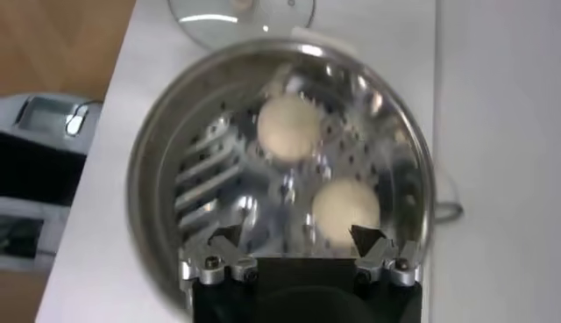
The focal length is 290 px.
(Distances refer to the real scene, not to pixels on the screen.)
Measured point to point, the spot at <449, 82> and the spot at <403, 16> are 171 mm apart.
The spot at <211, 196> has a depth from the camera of 330 mm.
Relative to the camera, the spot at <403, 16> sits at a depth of 617 mm.
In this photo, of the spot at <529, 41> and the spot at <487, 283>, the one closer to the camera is the spot at <487, 283>.
